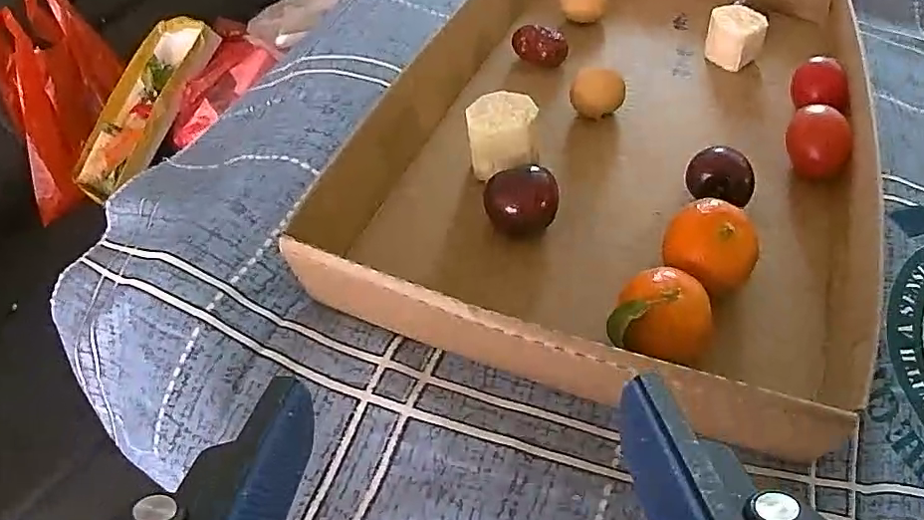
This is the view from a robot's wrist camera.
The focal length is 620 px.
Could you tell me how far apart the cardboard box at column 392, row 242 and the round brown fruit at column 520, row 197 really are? approximately 5.7 centimeters
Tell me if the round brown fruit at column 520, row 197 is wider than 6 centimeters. no
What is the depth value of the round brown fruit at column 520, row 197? approximately 23.5 centimeters
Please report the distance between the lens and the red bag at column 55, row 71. approximately 76.9 centimeters
